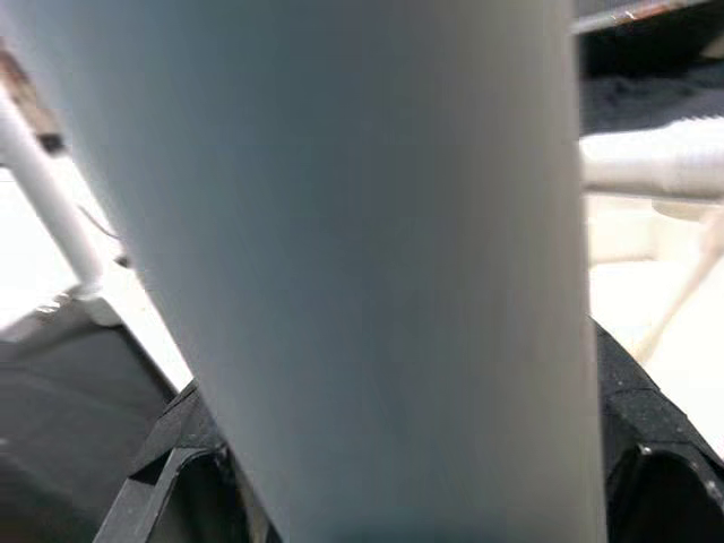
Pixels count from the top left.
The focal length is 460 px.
Input: What's the depth of point 662,492 in this frame (centimeters)? Reply in plain English.
Output: The camera is separated from point 662,492 by 6.0 centimeters.
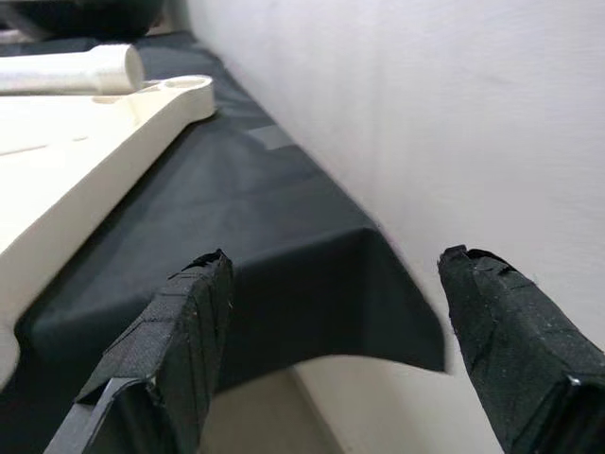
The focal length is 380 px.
Input: What's the depth of point 464,191 in this frame (centimeters)? Reply in plain English.
Output: The camera is separated from point 464,191 by 29.3 centimeters.
